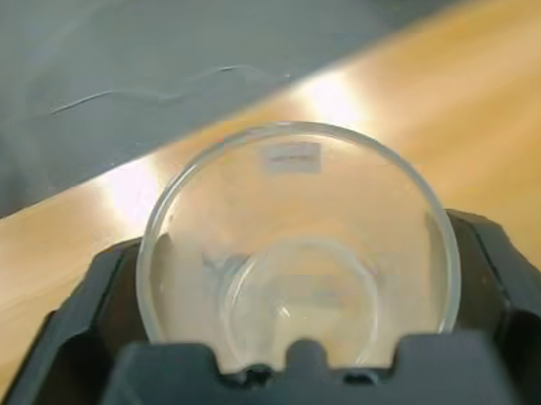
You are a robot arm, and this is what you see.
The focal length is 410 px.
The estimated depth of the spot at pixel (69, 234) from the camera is 15.2 inches.
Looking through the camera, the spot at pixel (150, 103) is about 65.7 inches away.
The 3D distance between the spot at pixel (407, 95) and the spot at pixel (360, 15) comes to 58.5 inches.
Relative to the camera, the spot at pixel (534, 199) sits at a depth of 12.1 inches.
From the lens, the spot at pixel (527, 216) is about 11.8 inches away.
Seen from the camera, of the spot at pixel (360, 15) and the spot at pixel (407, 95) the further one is the spot at pixel (360, 15).
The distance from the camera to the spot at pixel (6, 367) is 12.7 inches.
